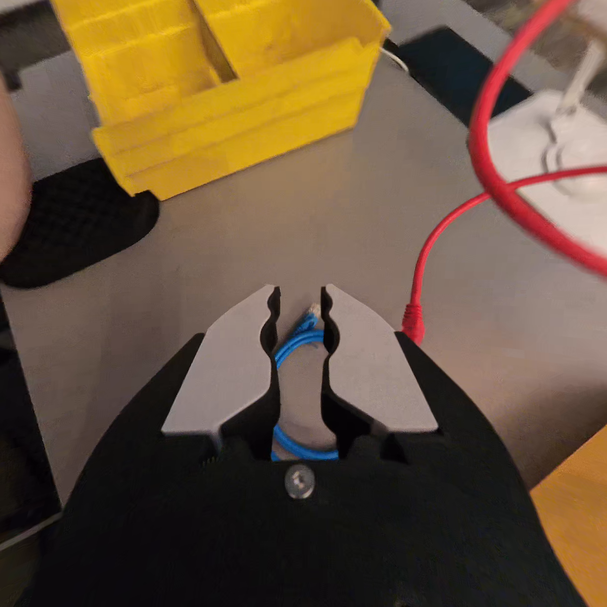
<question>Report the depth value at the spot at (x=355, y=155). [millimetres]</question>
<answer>322 millimetres</answer>
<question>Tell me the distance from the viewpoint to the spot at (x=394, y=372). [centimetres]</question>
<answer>7.9 centimetres</answer>
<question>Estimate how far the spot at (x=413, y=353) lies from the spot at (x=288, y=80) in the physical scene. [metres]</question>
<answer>0.277 metres</answer>
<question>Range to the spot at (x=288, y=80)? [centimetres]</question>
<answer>23.8 centimetres</answer>
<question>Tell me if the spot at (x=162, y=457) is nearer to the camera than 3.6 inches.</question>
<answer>yes</answer>
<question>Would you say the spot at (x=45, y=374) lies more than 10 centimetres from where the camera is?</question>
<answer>yes</answer>
